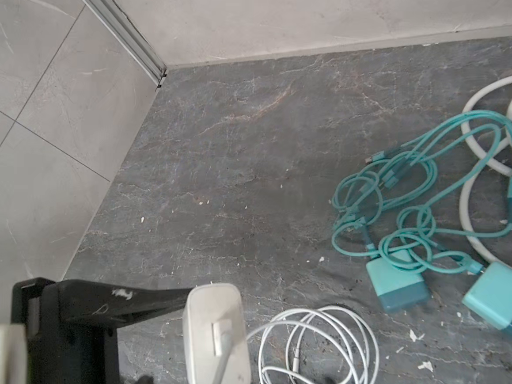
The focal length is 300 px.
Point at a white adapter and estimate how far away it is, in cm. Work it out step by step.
Location: (214, 318)
Edges: (184, 346), (245, 339)
Span in the image = √((245 - 184)² + (346 - 339)²) = 61 px
Real span ≈ 2.8 cm
Depth = focal length · real span / span in the image = 300 · 2.8 / 61 = 13.8 cm
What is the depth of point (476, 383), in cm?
24.4
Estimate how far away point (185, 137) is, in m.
0.563
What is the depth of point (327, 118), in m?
0.415
